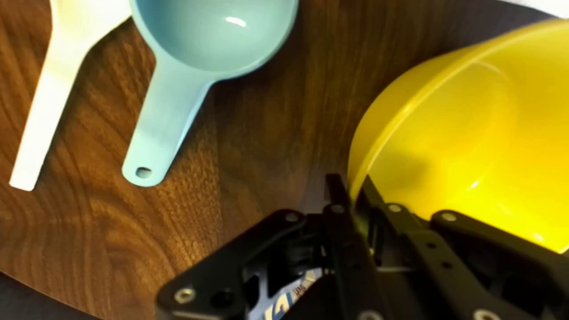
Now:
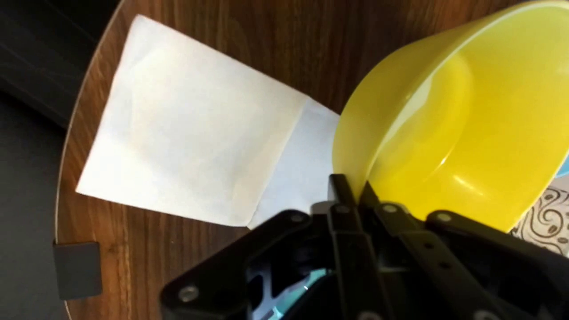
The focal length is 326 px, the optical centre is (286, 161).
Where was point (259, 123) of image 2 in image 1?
out of view
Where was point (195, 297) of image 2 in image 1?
on the gripper
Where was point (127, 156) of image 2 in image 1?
out of view
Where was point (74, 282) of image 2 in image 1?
out of view
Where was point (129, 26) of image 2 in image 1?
out of view
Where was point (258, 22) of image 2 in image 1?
out of view
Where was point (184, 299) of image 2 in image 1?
on the gripper
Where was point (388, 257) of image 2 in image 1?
on the gripper
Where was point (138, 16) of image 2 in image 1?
out of view
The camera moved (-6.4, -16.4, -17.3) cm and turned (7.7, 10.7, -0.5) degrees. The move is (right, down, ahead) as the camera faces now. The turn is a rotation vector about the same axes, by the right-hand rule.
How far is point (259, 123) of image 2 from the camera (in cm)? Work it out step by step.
Same point in image 1: out of view, so can't triangulate
Depth by eye: about 24.3 cm
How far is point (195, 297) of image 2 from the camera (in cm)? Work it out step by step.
Same point in image 1: it moves with the camera, so can't triangulate
Depth by eye: about 8.3 cm
